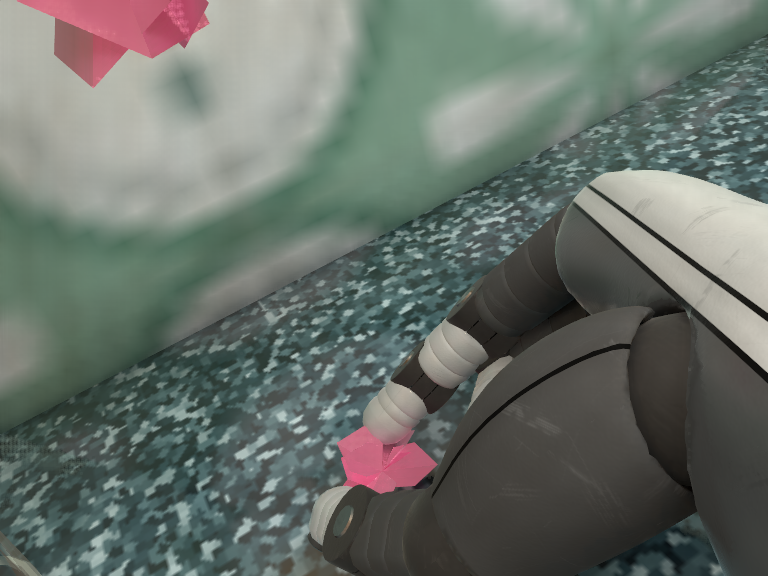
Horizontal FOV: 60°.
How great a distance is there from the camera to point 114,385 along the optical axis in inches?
10.47

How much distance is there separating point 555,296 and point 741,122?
0.697ft

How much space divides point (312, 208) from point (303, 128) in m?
0.04

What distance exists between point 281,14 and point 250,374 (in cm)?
13.5

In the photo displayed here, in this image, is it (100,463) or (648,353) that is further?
(100,463)

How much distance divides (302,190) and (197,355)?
0.08 m

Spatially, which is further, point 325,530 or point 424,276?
point 424,276

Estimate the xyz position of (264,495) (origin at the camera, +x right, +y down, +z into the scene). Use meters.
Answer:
(-0.036, 0.062, 0.199)

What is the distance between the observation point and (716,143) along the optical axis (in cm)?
29.1

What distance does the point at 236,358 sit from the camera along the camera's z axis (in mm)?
258

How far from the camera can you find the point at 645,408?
8.0cm

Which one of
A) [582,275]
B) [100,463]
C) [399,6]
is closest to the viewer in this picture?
[582,275]

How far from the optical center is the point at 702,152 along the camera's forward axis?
0.29 meters

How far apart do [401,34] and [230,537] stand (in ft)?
0.66

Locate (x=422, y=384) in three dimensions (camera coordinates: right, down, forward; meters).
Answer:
(0.010, 0.025, 0.175)

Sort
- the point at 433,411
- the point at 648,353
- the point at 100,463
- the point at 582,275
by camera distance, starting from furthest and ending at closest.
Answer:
the point at 100,463 > the point at 433,411 > the point at 582,275 > the point at 648,353

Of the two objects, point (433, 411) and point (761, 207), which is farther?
point (433, 411)

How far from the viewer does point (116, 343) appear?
26.8 centimetres

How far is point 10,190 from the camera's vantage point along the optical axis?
228 mm

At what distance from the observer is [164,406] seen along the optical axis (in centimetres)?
24.6

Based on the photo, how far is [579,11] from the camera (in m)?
0.31

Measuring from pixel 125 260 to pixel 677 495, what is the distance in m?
0.23

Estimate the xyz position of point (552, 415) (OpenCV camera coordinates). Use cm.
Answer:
(2.2, 1.6, 8.5)
